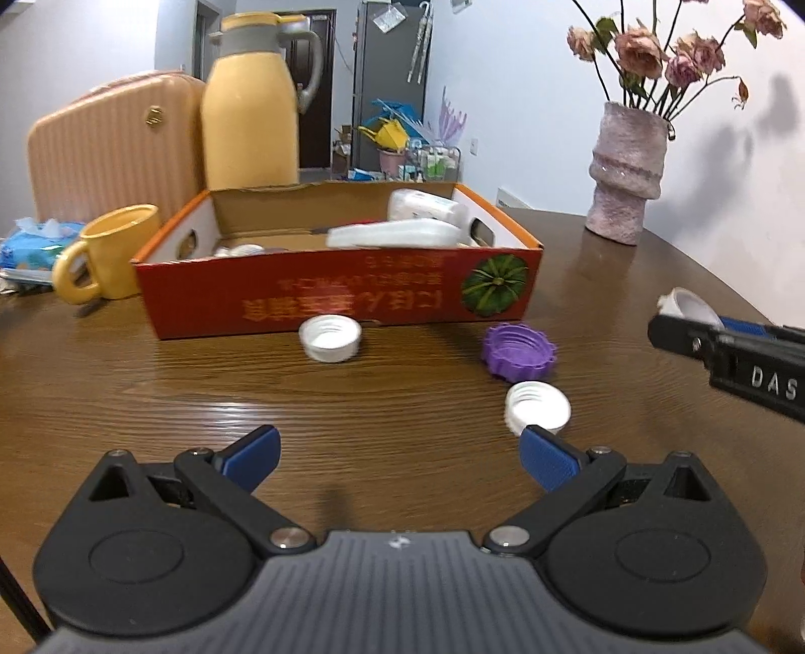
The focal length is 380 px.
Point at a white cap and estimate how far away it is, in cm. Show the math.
Pixel: (330, 338)
Endpoints: (299, 339), (361, 339)
Size in the image = 361 − 299 = 62 px
Real size ≈ 4.4 cm
Distance = focal length × real size / size in the image = 380 × 4.4 / 62 = 27.0 cm
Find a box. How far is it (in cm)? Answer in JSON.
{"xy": [342, 297], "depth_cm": 27.8}
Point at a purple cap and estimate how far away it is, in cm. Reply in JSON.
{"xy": [519, 351], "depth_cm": 26.2}
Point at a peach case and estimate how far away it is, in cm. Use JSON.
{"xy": [111, 146], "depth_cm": 34.6}
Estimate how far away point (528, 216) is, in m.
0.61
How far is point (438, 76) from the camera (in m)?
2.16
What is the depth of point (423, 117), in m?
2.58
